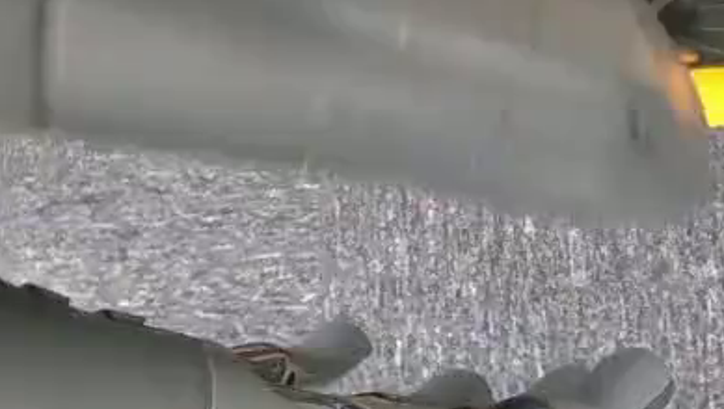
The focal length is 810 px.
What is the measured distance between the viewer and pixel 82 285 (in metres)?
0.969

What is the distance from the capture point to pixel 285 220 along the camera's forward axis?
2.663ft

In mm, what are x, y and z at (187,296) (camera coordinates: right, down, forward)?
(-180, 96, 877)

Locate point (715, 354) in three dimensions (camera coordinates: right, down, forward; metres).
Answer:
(0.263, 0.112, 0.576)

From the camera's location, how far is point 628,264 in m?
0.618

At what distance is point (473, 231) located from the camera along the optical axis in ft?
2.293

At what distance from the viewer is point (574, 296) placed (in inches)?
25.30

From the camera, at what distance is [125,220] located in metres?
0.934

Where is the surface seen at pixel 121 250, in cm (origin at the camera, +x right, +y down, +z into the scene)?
(-26.3, 5.0, 93.6)

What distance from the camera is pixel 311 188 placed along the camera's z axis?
31.46 inches

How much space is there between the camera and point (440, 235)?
71.5cm

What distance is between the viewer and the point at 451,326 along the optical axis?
0.705 m

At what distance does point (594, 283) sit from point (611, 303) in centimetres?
2.1
